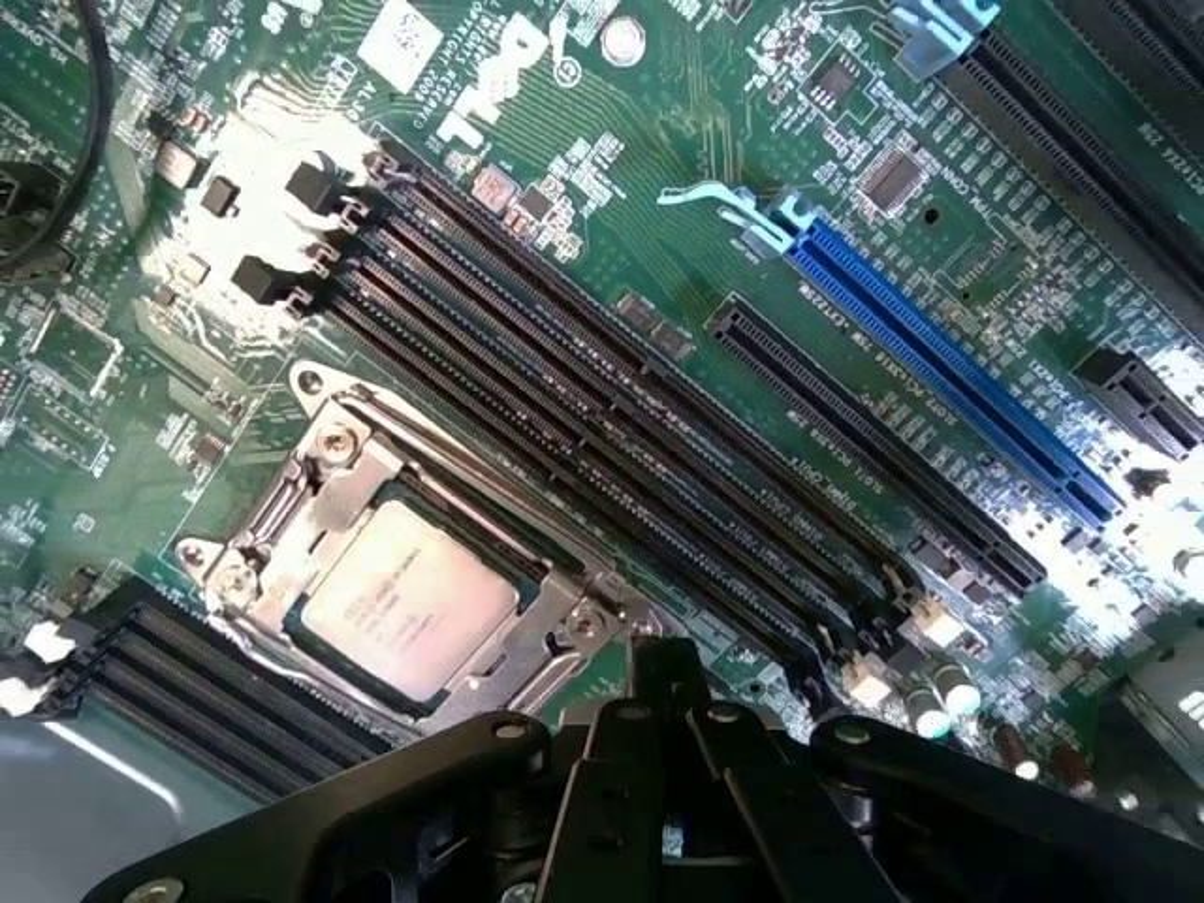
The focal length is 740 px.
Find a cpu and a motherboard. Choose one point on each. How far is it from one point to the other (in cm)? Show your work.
Cpu: pixel (403, 604), depth: about 17.0 cm
Motherboard: pixel (905, 113), depth: about 13.5 cm
Offset in the image plane: about 14.1 cm
Depth offset = 17.0 - 13.5 = 3.5 cm
Total distance = sqrt(offset in the image plane^2 + depth offset^2) = sqrt(14.1^2 + 3.5^2) = 14.5 cm
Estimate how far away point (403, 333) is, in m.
0.15
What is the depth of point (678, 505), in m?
0.16
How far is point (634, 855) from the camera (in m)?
0.07
